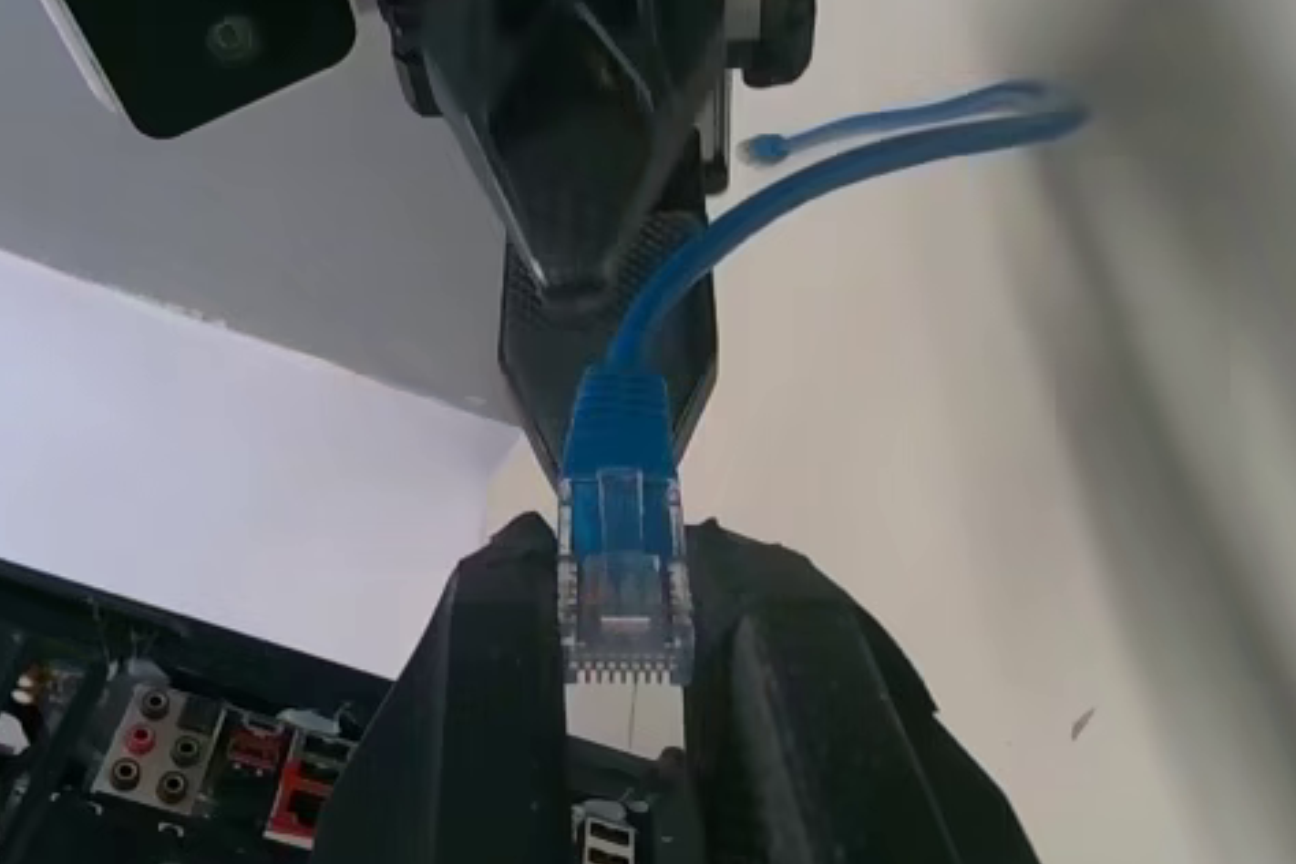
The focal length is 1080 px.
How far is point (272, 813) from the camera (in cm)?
25.8
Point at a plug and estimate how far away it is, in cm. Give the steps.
Pixel: (624, 600)
Opposite edges: (559, 526), (682, 526)
Size in the image = 682 - 559 = 123 px
Actual size ≈ 1.0 cm
Distance = focal length × actual size / size in the image = 1080 × 1.0 / 123 = 8.8 cm
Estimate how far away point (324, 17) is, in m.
0.17
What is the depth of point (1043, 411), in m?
0.23
